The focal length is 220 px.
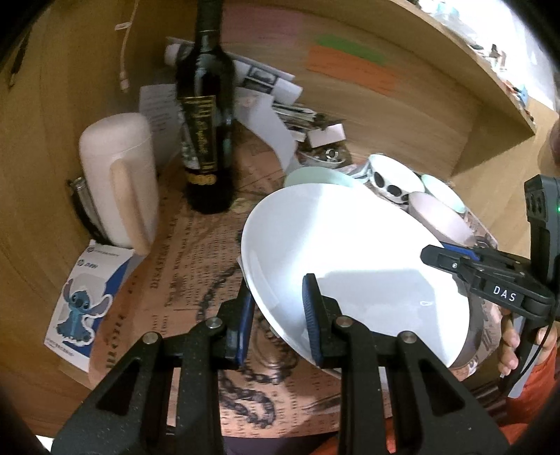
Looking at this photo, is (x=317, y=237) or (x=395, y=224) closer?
(x=317, y=237)

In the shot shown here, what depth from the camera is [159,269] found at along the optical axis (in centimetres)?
21.5

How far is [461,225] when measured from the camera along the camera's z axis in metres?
0.318

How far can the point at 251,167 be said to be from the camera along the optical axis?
0.305 meters

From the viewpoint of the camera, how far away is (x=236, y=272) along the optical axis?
220 mm

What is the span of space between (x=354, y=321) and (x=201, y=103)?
22.8 centimetres

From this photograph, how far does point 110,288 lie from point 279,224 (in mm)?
173

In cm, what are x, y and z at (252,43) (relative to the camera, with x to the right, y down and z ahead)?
(-5.3, -35.7, 30.7)

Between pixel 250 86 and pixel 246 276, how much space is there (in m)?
0.288

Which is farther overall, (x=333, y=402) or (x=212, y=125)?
(x=212, y=125)

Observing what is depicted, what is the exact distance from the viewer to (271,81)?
0.265 metres

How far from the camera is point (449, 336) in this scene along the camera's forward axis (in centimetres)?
10.6

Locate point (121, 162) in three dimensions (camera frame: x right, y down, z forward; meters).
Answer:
(-0.133, -0.053, 0.139)

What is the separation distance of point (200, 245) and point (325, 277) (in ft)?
0.512

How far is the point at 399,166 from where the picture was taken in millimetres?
455

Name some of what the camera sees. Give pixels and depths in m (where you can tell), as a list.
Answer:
- dark wine bottle [207, 139]: 0.218 m
- Stitch booklet [83, 308]
- pale pink jug [120, 182]: 0.132 m
- large white plate [350, 252]: 0.174 m

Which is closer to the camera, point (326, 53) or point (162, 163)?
point (162, 163)

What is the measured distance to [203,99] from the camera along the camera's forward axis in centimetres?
18.5
